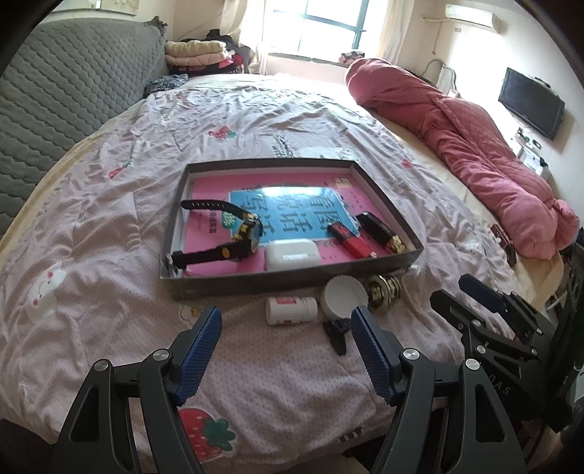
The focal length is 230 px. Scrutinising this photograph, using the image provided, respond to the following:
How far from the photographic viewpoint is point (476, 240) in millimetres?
341

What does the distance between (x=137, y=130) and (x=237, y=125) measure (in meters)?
0.297

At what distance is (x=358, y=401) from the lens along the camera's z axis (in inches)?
6.48

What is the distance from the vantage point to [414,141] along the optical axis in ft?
2.434

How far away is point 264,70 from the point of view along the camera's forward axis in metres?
2.027

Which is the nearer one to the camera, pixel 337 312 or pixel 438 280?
pixel 337 312

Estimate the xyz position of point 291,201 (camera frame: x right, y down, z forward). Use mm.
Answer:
(4, -72, 329)

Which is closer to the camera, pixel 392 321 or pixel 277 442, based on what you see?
pixel 277 442

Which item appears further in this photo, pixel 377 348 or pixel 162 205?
pixel 162 205

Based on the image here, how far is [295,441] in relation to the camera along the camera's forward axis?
143 millimetres

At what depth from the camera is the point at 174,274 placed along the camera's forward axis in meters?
0.215

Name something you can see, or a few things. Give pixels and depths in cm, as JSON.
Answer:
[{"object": "quilted bedspread", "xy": [110, 233], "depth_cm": 24.1}, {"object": "red lighter", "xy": [349, 239], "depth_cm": 27.5}, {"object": "black clip", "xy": [338, 334], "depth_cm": 20.0}, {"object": "white lid", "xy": [343, 297], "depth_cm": 22.8}, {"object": "pill bottle", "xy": [291, 310], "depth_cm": 20.7}, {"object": "tray", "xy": [292, 275], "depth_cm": 21.6}]

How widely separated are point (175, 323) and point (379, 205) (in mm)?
328

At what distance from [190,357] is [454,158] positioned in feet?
2.985

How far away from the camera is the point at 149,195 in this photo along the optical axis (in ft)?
1.002

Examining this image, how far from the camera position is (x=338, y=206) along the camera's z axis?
1.109 ft

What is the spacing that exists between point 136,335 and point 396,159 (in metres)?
0.649

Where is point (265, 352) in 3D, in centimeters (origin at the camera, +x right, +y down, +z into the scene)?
(-2.1, 9.4, 19.2)
